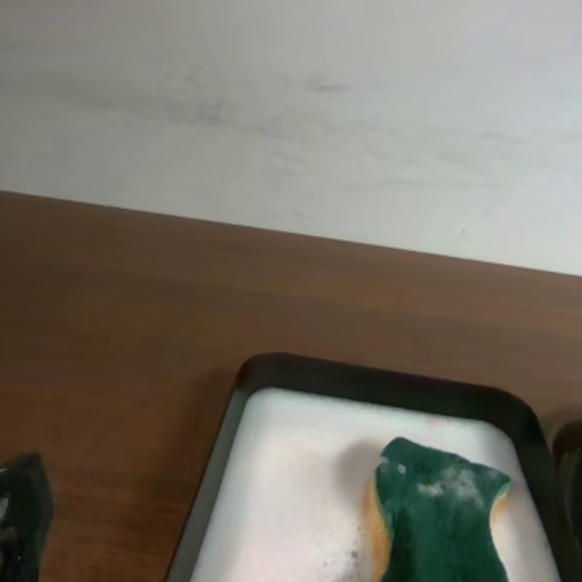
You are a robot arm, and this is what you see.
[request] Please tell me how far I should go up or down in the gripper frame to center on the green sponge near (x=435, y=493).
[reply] 13.6 cm down
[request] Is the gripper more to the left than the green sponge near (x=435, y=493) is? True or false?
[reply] True
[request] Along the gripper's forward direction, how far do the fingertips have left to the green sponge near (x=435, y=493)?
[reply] 12.2 cm
